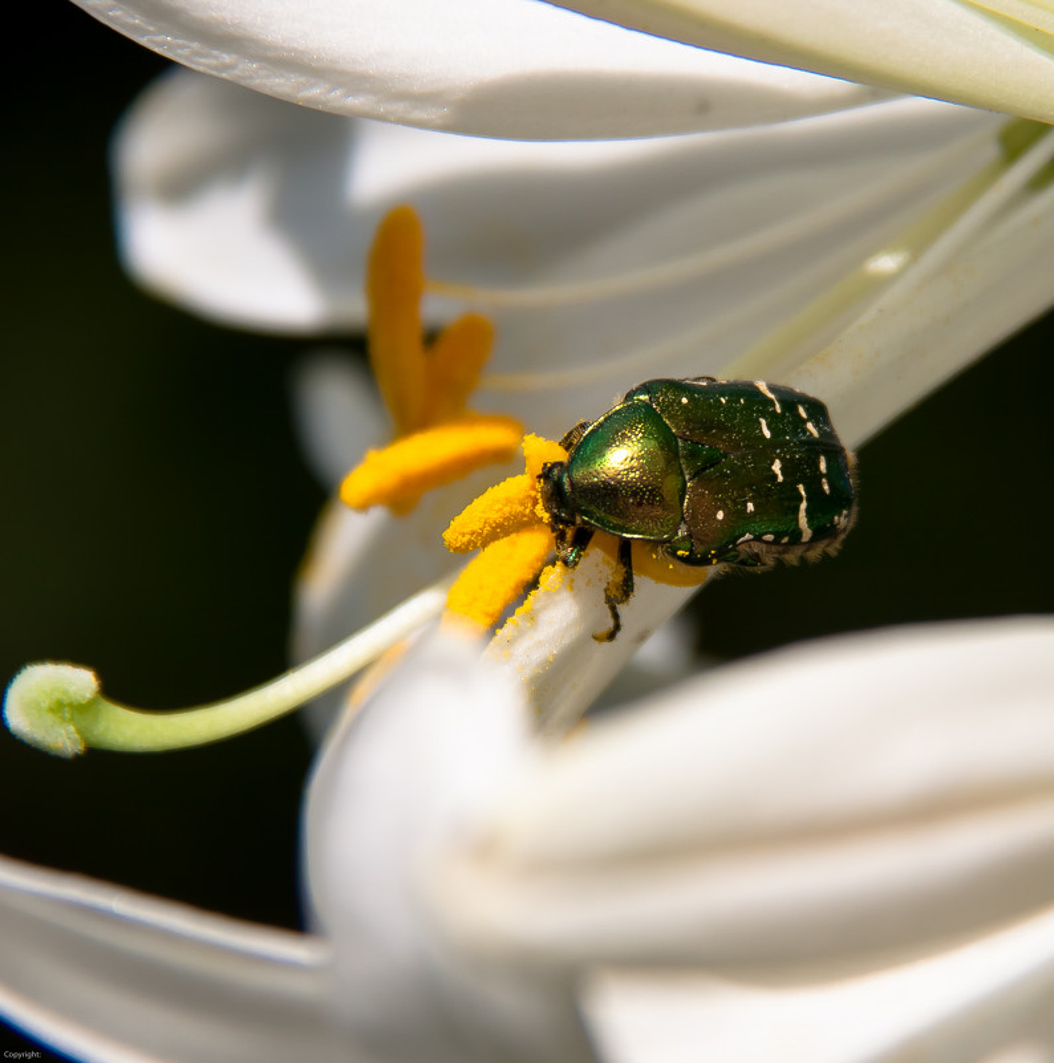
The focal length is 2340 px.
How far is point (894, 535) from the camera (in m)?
0.23
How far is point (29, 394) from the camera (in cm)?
24.2
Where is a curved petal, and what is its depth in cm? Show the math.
Pixel: (521, 220)
Endpoints: (122, 214), (985, 154)
Size in the image = √((985 − 122)² + (214 − 154)²) = 865 px
True size ≈ 6.0 cm
Depth = focal length × true size / size in the image = 2340 × 6.0 / 865 = 16.2 cm
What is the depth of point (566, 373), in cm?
16.5
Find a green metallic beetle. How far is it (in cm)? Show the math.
Pixel: (702, 478)
Endpoints: (540, 494), (851, 465)
Size in the image = √((851 − 540)² + (494 − 465)²) = 312 px
True size ≈ 1.9 cm
Depth = focal length × true size / size in the image = 2340 × 1.9 / 312 = 14.2 cm
